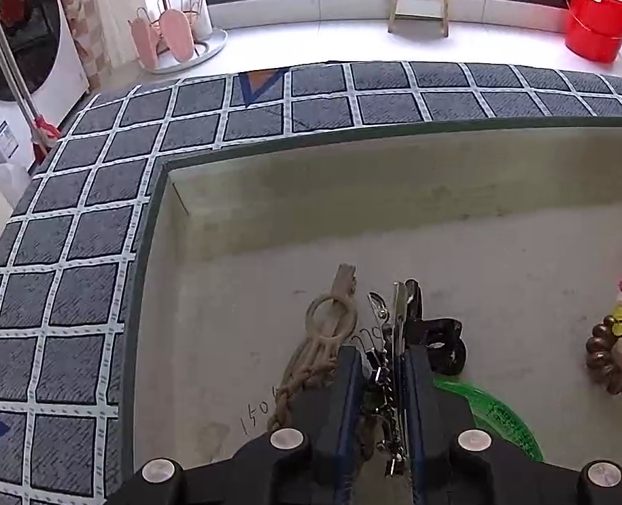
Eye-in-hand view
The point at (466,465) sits 0.07 m from the camera.
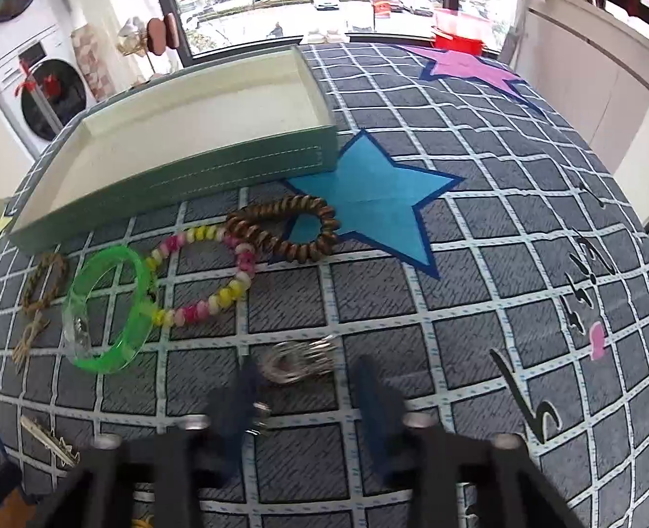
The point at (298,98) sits 0.26 m from the camera.
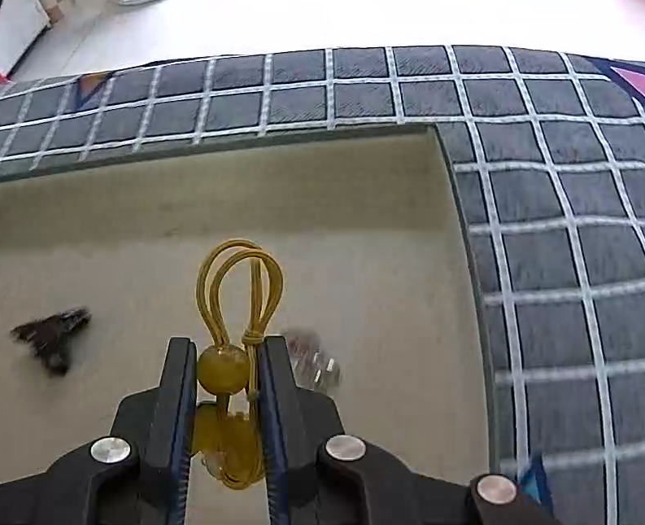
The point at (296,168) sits 0.25 m from the camera.
